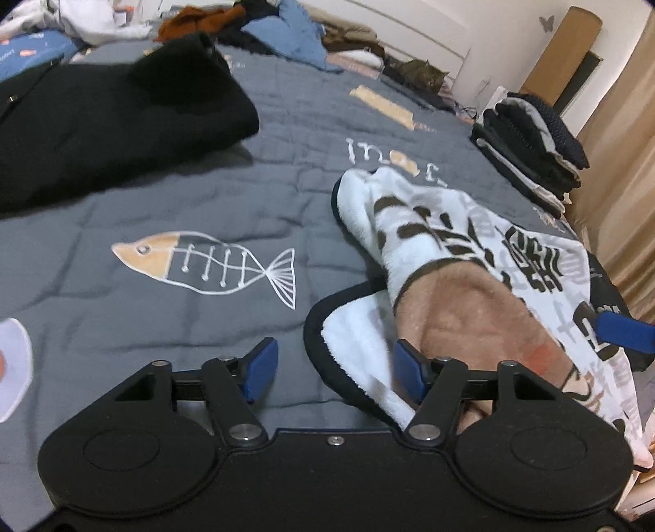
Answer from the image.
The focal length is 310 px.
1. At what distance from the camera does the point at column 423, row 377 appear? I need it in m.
0.102 m
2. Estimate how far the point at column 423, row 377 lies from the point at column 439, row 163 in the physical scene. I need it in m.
0.533 m
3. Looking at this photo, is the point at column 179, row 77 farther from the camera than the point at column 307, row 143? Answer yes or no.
no
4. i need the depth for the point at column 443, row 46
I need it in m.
1.298 m
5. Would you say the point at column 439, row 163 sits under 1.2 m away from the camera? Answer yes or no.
yes
